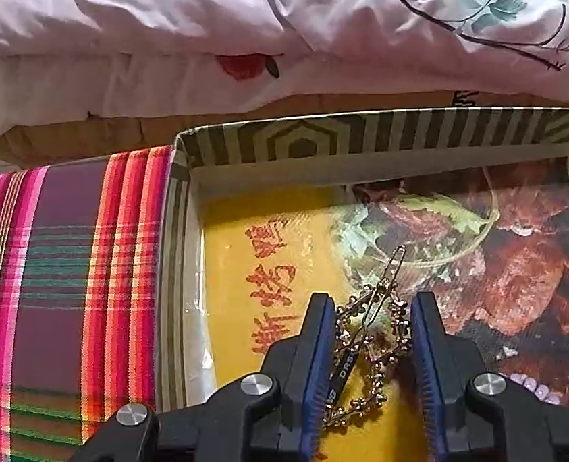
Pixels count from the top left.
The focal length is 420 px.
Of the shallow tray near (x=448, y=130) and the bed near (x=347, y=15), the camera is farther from the bed.
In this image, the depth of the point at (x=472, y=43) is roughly 35.2cm.
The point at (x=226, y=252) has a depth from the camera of 15.6cm.
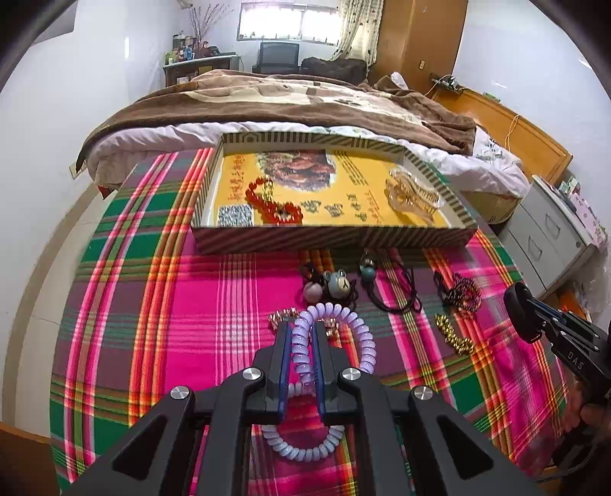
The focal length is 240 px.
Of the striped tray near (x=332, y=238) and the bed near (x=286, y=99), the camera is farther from the bed.
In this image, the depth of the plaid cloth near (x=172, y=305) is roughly 16.9cm.
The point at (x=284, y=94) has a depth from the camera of 84.8cm.
